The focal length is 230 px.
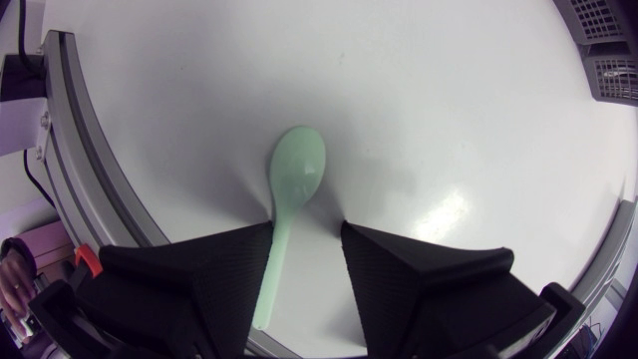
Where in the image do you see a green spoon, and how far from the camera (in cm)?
[296,179], 10.5 cm

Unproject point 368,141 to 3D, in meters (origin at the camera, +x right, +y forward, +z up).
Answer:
(0.027, 0.103, 0.013)

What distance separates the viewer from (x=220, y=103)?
10.5 cm

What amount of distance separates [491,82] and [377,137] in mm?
79

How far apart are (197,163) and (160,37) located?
0.275 ft

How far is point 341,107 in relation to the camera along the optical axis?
0.101 metres

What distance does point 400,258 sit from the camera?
6.2cm

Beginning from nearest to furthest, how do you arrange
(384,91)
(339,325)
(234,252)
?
(234,252)
(384,91)
(339,325)

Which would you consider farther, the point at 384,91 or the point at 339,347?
the point at 339,347

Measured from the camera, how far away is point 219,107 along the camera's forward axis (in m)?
0.105

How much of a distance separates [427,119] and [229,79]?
99 mm

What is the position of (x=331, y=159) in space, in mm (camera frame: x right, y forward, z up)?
(10, 107, 4)

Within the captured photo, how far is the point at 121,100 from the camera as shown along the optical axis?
0.109 metres

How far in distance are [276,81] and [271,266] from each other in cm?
9.9

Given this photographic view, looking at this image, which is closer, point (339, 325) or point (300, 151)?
point (300, 151)

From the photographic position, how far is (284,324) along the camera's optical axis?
133 millimetres

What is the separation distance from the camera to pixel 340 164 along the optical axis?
0.107 meters

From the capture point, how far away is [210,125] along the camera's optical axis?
0.108 metres
